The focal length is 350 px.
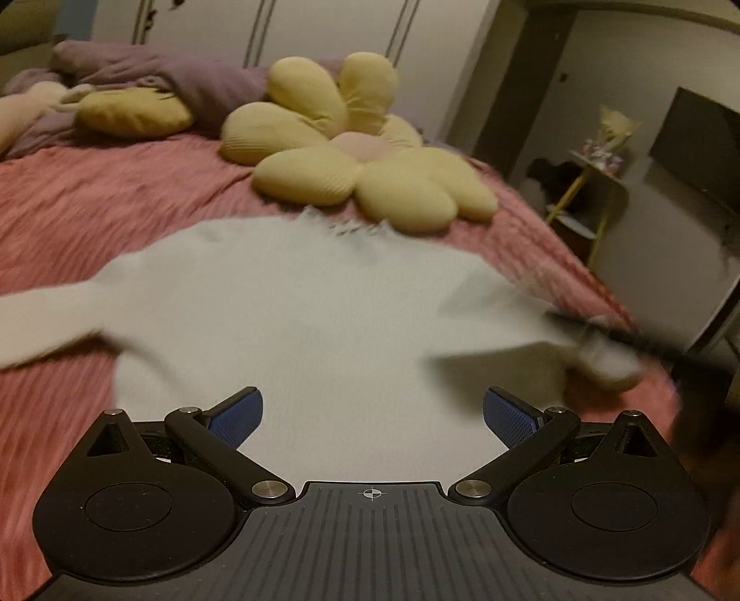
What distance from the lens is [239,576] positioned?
0.038m

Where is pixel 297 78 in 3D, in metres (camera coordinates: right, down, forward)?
(-0.140, -0.430, 0.542)

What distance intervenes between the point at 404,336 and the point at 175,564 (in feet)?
0.916

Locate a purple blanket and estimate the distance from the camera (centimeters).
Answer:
(185, 79), 55.4 centimeters

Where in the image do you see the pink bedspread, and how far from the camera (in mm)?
(93, 204), 336 mm

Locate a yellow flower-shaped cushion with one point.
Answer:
[356, 153]

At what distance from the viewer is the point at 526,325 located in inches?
14.39

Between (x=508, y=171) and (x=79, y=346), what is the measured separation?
3435mm

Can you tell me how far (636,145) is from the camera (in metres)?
1.539

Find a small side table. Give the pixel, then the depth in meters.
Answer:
[572, 191], 1.723 meters

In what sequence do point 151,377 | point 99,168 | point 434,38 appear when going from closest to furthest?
point 151,377, point 99,168, point 434,38

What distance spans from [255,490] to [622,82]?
2797 mm

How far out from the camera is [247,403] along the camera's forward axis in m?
0.120

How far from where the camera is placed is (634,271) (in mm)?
1593

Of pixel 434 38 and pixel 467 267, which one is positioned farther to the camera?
pixel 434 38

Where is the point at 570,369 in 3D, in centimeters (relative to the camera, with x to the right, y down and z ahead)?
(22.3, 7.0, 33.6)

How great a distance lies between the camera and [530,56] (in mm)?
2559

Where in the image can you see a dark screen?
[699,144]

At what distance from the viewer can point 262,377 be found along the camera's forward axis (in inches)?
9.12

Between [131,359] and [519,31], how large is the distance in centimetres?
427.9

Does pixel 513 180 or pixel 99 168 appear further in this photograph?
pixel 513 180

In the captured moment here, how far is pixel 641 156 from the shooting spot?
1.506 m
